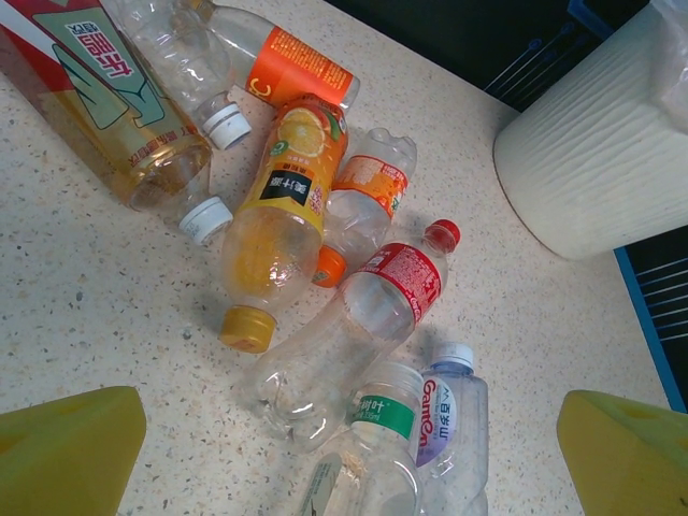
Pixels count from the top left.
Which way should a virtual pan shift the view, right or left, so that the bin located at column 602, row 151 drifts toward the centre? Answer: right
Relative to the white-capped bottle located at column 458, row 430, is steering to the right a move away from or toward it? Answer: toward
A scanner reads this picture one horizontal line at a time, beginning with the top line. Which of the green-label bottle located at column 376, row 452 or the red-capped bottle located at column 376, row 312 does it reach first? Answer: the red-capped bottle
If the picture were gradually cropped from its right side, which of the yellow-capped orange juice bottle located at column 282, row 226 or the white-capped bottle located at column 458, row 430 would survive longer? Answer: the yellow-capped orange juice bottle
